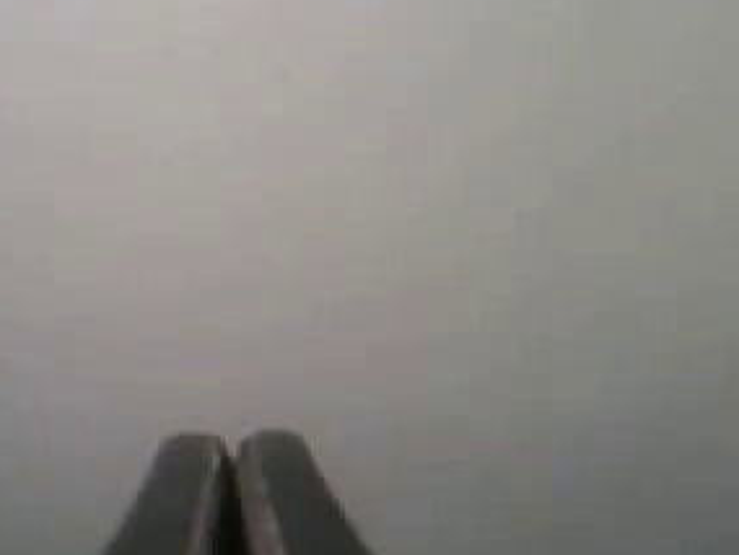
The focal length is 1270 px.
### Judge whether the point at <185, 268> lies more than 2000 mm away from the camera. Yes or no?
no

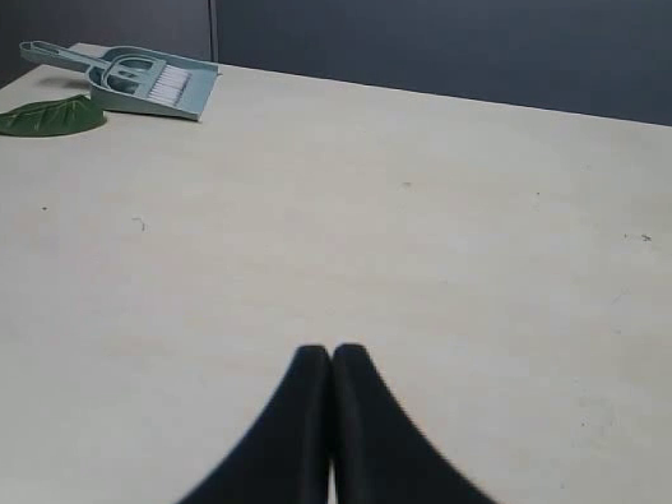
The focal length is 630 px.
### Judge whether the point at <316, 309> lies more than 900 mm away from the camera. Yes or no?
no

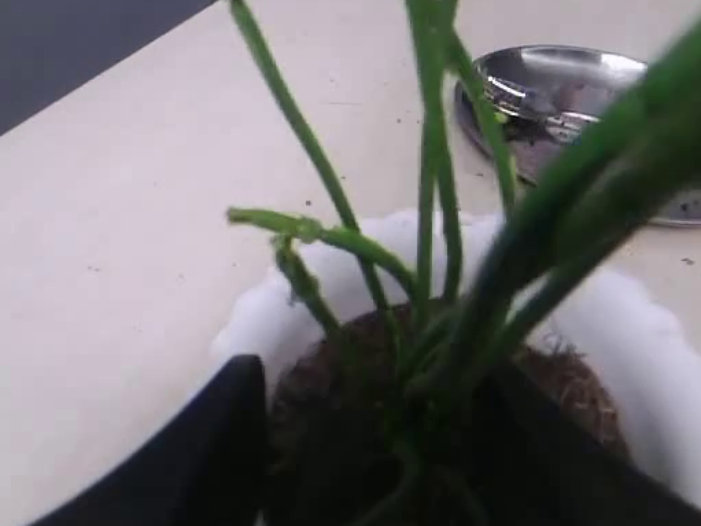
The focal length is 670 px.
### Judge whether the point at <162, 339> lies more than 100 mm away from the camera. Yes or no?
yes

